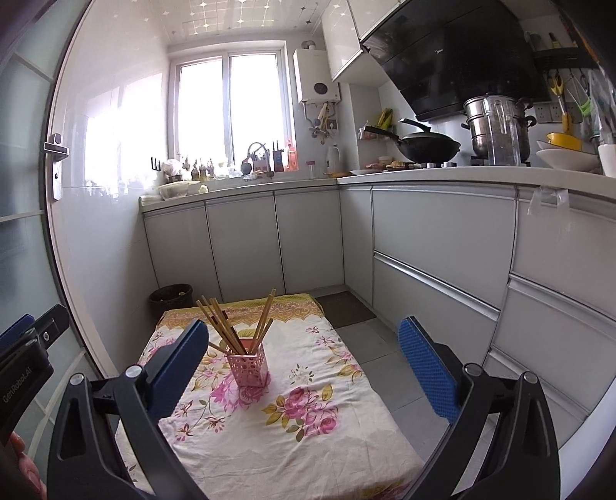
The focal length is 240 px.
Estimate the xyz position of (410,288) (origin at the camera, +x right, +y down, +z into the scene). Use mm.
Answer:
(429, 137, 884)

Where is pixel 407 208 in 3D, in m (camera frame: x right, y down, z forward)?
(0.394, -0.175, 0.834)

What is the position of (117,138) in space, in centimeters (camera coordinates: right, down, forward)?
(-92.7, -57.8, 79.7)

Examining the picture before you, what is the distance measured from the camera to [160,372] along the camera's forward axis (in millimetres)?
68

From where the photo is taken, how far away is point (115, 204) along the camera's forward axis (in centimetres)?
83.3

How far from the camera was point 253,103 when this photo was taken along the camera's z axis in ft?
5.766

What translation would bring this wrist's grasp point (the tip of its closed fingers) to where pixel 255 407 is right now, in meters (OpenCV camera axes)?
(-0.105, 0.293, 0.297)

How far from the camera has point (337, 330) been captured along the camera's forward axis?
47.95 inches

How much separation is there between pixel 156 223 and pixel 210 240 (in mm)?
355

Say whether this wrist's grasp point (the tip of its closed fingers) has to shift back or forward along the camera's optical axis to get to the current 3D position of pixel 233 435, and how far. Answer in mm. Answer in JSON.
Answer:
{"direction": "forward", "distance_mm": 218}

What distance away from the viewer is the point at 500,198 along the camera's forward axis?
427 mm

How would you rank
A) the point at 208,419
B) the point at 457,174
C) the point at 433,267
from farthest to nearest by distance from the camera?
the point at 433,267, the point at 457,174, the point at 208,419

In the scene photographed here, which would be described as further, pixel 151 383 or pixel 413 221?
pixel 413 221

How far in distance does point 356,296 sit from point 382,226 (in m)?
0.627

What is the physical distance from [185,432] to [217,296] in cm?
109.8

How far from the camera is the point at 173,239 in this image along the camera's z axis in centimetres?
124.1

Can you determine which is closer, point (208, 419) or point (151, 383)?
point (151, 383)

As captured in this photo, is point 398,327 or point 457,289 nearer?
point 457,289

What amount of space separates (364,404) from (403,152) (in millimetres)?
1080

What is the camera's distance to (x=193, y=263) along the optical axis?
4.283ft

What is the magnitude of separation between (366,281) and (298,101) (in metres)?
1.515

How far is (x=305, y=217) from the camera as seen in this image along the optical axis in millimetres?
1416

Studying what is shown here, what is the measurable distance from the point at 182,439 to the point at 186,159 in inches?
75.70

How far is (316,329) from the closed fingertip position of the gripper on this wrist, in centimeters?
62.1

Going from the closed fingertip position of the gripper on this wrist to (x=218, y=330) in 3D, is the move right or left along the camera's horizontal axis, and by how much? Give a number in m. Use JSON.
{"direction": "left", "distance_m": 0.191}

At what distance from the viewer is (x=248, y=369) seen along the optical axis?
1.561 feet

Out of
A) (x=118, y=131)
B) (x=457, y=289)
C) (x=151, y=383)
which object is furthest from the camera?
(x=118, y=131)
